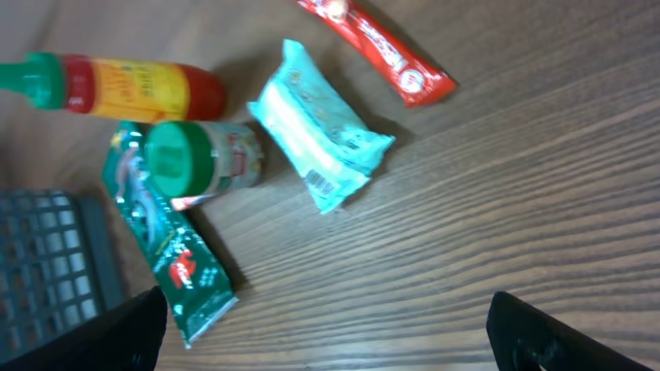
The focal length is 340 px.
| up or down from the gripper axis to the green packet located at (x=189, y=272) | Down. |
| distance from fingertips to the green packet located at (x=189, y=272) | 350 millimeters. |
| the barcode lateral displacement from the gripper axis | Left: 10 millimeters. |
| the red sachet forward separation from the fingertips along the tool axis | 161 millimeters. |
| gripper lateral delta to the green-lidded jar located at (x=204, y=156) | Left: 99 millimeters. |
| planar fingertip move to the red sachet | Right: 64 millimeters, up: 40 millimeters. |
